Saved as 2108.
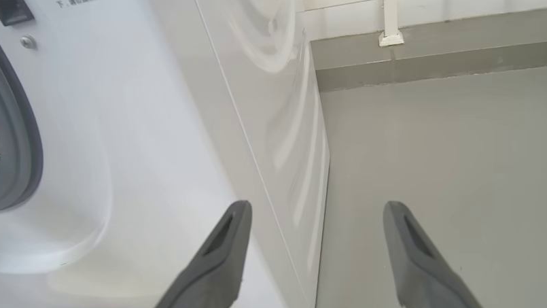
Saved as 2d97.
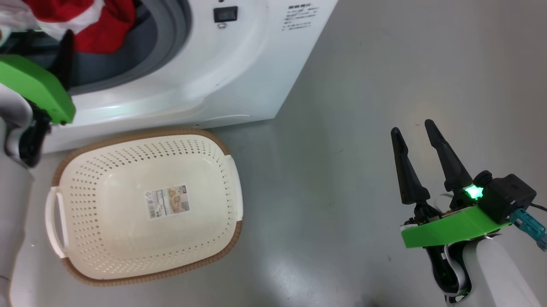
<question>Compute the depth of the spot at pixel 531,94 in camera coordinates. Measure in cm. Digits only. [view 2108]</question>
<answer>79.2</answer>
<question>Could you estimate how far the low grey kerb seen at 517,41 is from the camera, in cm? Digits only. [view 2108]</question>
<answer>88.9</answer>
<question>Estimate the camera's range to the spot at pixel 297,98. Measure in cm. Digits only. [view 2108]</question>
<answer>49.0</answer>
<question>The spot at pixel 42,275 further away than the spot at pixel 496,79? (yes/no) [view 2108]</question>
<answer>no</answer>
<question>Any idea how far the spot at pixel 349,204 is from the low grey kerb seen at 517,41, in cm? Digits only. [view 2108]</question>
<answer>71.8</answer>
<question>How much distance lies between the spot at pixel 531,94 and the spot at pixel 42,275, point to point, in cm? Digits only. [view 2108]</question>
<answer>104.5</answer>
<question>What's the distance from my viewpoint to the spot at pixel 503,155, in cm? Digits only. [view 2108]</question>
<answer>65.4</answer>
